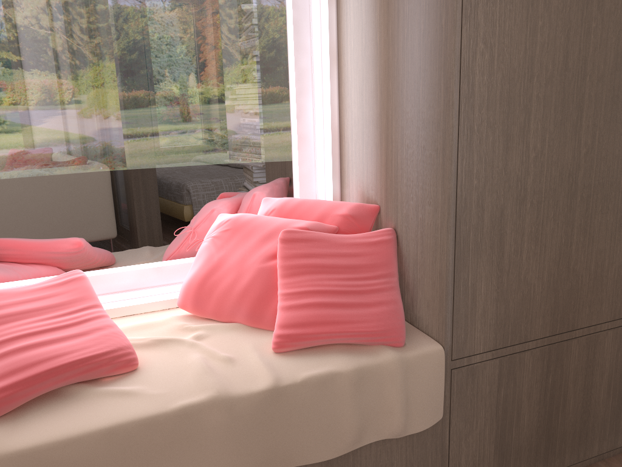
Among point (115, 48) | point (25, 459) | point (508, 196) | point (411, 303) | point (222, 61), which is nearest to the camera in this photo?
point (25, 459)

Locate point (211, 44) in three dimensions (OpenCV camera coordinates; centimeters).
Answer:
(-32, -60, 170)

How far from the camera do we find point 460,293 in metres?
1.36

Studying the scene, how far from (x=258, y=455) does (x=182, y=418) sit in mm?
203

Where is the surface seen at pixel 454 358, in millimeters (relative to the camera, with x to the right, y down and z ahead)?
(373, 324, 1399)

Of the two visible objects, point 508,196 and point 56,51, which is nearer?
point 508,196

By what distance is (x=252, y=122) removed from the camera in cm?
180

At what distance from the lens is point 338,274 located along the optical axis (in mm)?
1433

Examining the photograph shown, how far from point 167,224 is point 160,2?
679 millimetres

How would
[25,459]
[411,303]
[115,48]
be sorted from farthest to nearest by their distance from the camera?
1. [115,48]
2. [411,303]
3. [25,459]

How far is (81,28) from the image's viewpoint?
1.55 meters

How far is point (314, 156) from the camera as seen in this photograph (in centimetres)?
189

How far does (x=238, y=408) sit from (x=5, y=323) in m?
0.58

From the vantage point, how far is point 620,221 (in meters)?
1.54

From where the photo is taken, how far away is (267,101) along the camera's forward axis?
1.81m

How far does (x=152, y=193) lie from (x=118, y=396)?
29.1 inches

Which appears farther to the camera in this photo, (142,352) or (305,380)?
(142,352)

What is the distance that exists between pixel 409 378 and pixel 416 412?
10 cm

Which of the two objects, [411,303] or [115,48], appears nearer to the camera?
[411,303]

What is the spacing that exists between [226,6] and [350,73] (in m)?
0.44

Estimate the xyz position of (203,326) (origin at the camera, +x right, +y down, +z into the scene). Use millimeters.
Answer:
(-300, 260, 1499)

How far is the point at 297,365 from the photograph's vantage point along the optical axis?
1294mm

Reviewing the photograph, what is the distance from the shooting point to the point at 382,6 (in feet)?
4.78
